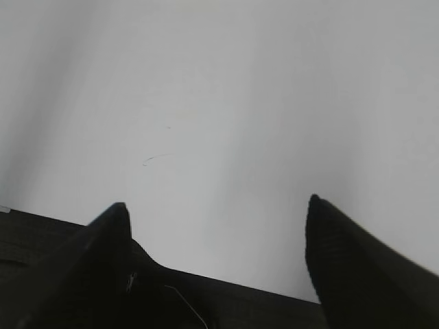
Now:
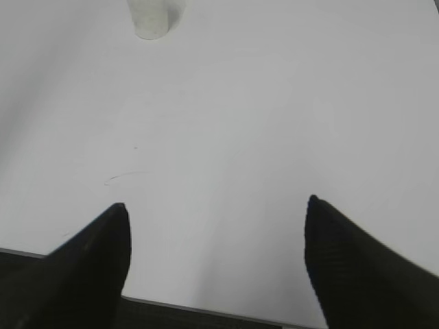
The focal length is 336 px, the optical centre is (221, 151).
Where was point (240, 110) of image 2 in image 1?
[279, 90]
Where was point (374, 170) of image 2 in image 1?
[404, 169]
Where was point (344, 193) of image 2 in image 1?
[370, 192]
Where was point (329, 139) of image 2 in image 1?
[366, 131]
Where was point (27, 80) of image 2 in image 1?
[66, 43]
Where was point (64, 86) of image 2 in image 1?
[103, 52]
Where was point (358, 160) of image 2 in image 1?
[391, 157]
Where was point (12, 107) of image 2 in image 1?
[56, 76]
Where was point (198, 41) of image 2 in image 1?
out of view
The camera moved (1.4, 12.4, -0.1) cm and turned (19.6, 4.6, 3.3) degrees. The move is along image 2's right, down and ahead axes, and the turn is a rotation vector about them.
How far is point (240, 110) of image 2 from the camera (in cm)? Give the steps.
Same point in image 1: (279, 90)
Lens distortion: small
With the camera's turn undone = (279, 90) rotated by (-19.6, -4.6, -3.3) degrees = (251, 204)
Shift in y = 204 - 110 = 94 px
Pixels from centre = 204 - 151 = 53 px
Depth = (focal length · move down - pixels from centre · move ahead) / shift = (336 · 12.4 - 53 · (-0.1)) / 94 = (4166.4 - (-5.3)) / 94 = 4171.7 / 94 = 44.4 cm
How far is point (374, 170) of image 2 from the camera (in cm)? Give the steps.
Same point in image 1: (404, 169)
Lens distortion: small
With the camera's turn undone = (404, 169) rotated by (-19.6, -4.6, -3.3) degrees = (386, 277)
Shift in y = 277 - 170 = 107 px
Pixels from centre = 277 - 151 = 126 px
Depth = (focal length · move down - pixels from centre · move ahead) / shift = (336 · 12.4 - 126 · (-0.1)) / 107 = (4166.4 - (-12.6)) / 107 = 4179 / 107 = 39.1 cm
